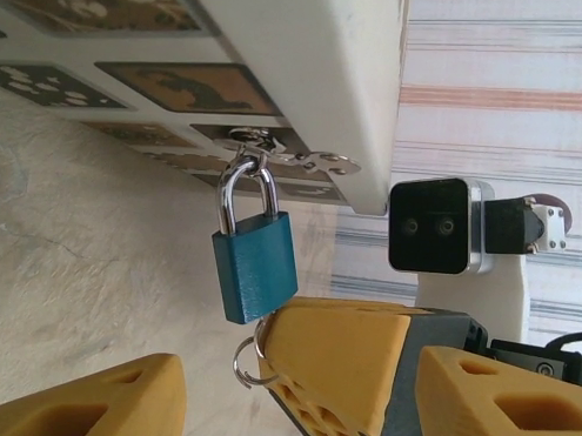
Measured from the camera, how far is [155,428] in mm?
79

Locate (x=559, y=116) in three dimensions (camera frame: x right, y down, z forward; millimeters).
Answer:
(390, -147, 655)

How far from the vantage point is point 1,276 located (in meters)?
0.110

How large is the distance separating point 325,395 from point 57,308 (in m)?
0.079

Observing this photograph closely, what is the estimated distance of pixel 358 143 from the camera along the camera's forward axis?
0.335ft

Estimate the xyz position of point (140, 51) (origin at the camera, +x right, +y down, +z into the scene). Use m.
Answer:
(-0.024, -0.027, 0.072)

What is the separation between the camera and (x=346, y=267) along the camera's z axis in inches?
28.01

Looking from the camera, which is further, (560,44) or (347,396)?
(560,44)

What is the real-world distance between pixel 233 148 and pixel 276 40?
71mm

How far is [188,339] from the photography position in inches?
8.47

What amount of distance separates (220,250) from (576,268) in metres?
0.679

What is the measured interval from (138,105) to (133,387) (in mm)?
59

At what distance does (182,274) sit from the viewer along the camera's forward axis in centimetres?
20.3

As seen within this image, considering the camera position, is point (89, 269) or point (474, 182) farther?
point (474, 182)

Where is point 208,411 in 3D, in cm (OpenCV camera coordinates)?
(-4.4, 10.4, 24.8)

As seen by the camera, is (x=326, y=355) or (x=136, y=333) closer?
(x=326, y=355)

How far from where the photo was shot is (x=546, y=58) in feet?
2.169

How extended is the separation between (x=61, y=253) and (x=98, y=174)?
26mm

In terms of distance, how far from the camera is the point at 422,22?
0.702m

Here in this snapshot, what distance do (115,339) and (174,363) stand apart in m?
0.080

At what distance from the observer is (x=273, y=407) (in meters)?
0.386

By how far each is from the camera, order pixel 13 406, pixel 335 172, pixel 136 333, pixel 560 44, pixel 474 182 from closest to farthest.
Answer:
pixel 13 406, pixel 335 172, pixel 136 333, pixel 474 182, pixel 560 44

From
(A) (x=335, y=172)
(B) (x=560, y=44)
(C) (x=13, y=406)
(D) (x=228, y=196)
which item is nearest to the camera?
(C) (x=13, y=406)
